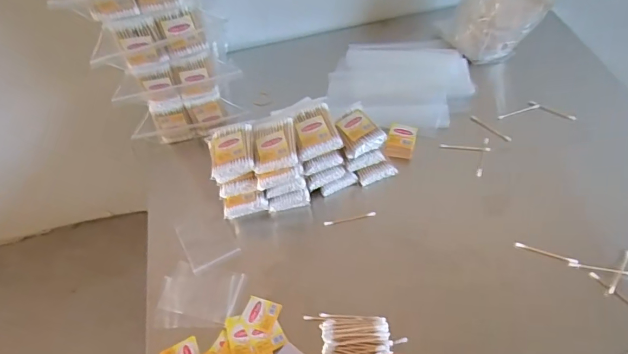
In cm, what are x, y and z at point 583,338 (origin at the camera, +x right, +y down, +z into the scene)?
(30.4, 18.2, 48.4)

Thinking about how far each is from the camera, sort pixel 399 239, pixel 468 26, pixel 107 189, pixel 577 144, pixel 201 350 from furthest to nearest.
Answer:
1. pixel 107 189
2. pixel 468 26
3. pixel 577 144
4. pixel 399 239
5. pixel 201 350

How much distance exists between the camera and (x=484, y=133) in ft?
2.15

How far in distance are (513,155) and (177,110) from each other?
1.666ft

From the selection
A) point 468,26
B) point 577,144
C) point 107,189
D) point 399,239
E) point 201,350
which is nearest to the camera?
point 201,350

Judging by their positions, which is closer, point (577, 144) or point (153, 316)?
point (153, 316)

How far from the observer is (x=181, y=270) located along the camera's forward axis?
0.57 meters

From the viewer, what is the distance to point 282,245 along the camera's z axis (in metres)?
0.59

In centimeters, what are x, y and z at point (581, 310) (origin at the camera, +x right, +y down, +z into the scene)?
(31.0, 15.5, 49.8)

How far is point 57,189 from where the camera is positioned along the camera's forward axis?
1.13 m

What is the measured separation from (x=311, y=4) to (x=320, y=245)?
0.53 m

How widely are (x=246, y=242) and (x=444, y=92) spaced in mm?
388

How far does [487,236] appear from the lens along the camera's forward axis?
56.3cm

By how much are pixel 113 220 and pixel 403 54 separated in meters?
0.84

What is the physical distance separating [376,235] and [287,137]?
0.18 meters

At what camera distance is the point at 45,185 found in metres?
1.12

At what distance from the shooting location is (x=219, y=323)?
1.724 ft

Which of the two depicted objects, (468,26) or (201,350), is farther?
(468,26)

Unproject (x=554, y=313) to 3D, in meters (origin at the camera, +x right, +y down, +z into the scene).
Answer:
(0.282, 0.159, 0.505)

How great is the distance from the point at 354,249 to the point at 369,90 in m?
0.28

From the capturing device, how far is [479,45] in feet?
2.36

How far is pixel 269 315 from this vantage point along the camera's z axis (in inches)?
20.63

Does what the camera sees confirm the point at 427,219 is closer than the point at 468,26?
Yes
